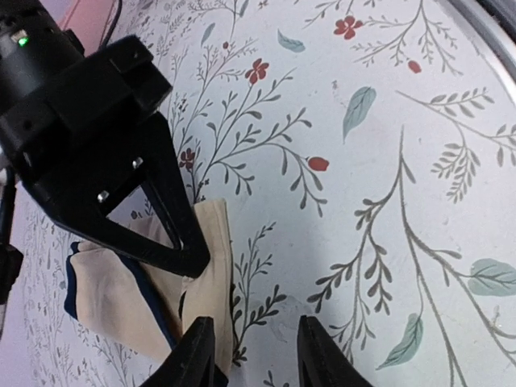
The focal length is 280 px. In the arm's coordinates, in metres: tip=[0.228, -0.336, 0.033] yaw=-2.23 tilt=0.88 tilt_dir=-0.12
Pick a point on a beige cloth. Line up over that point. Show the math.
Beige cloth: pixel (111, 305)
Where the gripper would land: (289, 316)
Error right in the picture ≈ -0.141 m
Error up in the picture ≈ -0.013 m, after correcting for the viewing angle (in raw pixels, the point is above the landing spot)
Picture right, in the arm's axes = (cos(yaw), sin(yaw)) = (cos(-2.23), sin(-2.23)) = (-0.612, -0.790)
Picture up, in the arm's axes = (-sin(yaw), cos(yaw)) = (0.790, -0.612)
Move = error right × picture right + error up × picture up = -0.141 × (-0.612, -0.790) + (-0.013) × (0.790, -0.612) = (0.076, 0.119) m
Target = tip + move = (0.228, -0.336) + (0.076, 0.119) = (0.304, -0.217) m
Length of the move = √(0.076² + 0.119²) = 0.141 m
Lined up already (within 0.02 m)? 0.141 ≥ 0.02, so no
